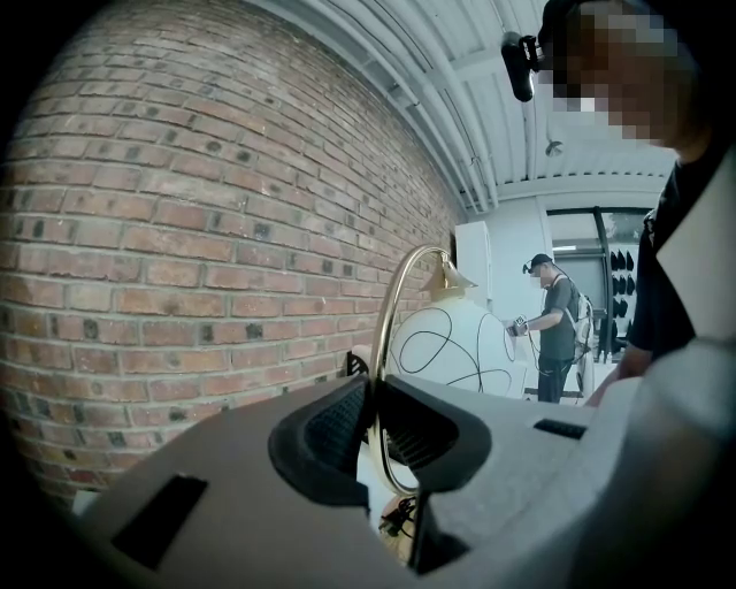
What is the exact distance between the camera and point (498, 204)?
1.953 m

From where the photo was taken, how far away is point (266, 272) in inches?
14.51

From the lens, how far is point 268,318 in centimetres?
37.3

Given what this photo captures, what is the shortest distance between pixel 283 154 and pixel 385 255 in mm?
509

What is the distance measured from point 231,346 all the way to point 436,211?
140.3 centimetres

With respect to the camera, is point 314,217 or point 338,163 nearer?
point 314,217

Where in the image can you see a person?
(559,328)

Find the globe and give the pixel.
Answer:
[455,343]

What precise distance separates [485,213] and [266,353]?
9.235 ft

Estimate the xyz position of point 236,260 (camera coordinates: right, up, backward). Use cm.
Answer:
(-28.7, 6.7, -31.7)

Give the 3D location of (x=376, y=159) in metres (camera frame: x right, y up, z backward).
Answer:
(0.031, 0.597, -0.670)

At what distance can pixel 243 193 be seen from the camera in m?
0.314

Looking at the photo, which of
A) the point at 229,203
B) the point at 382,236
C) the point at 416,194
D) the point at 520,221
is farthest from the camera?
the point at 520,221

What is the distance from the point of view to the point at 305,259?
0.444m

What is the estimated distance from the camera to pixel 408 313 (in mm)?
854

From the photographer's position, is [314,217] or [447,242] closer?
[314,217]

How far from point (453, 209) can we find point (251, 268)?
6.236ft

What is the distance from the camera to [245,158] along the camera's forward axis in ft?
0.990

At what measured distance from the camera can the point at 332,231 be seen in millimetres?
510
